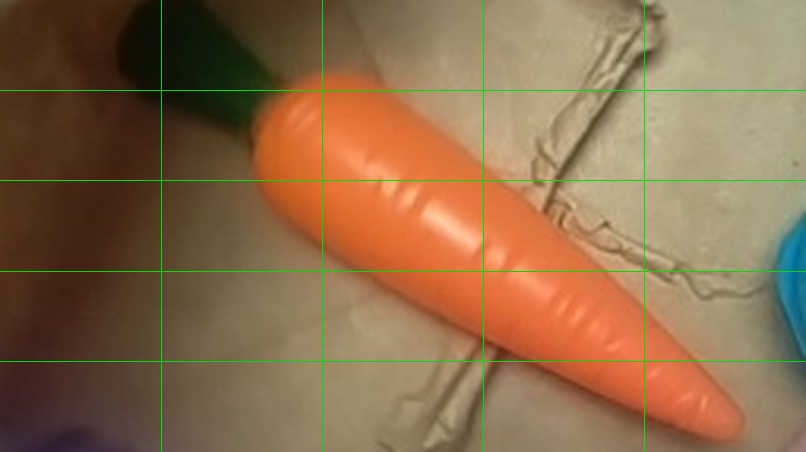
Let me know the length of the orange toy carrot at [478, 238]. About 5.0 in.
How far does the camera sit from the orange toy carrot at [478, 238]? About 6.8 in.
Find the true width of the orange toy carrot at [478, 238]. About 1.0 in.
